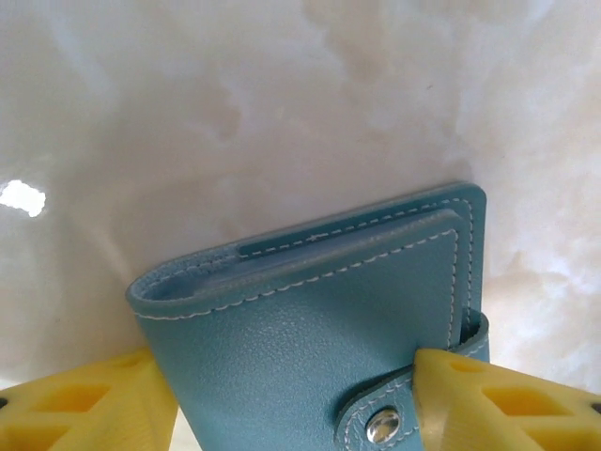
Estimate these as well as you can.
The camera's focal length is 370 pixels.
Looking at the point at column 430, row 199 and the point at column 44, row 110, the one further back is the point at column 430, row 199.
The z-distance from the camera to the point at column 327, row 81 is 3 in.
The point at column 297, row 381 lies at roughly 3 in from the camera.
